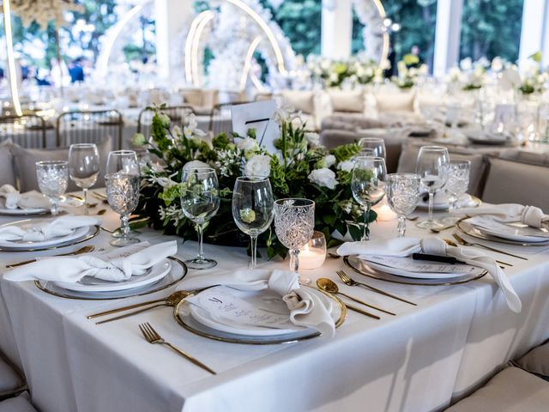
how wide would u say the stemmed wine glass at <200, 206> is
approximately 0.3ft

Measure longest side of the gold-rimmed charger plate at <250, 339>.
approximately 1.0ft

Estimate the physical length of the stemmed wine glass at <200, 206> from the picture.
approximately 0.7ft

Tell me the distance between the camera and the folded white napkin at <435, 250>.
approximately 7.1ft

